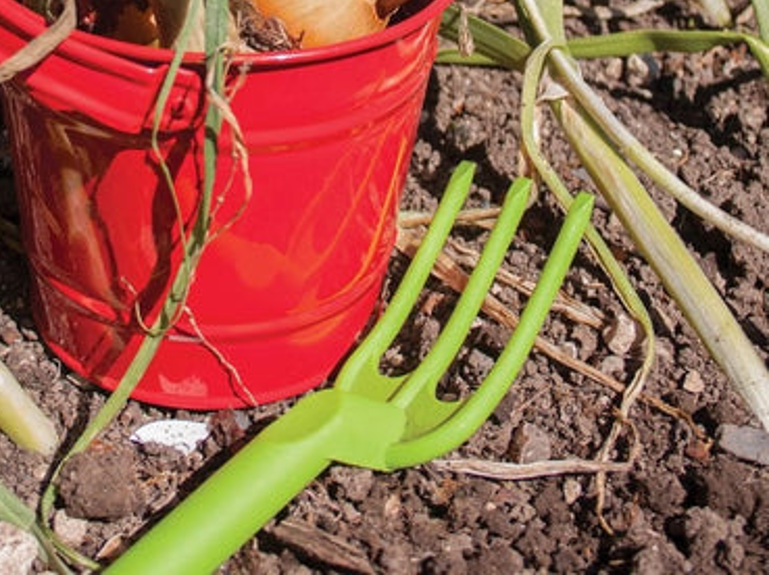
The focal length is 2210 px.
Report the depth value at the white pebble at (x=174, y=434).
about 30.7 in
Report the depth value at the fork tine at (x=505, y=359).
about 29.8 in
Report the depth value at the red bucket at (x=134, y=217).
about 28.3 in
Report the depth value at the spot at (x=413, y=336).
about 32.3 in
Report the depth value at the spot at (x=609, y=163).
about 31.8 in
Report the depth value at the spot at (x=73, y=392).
about 31.2 in
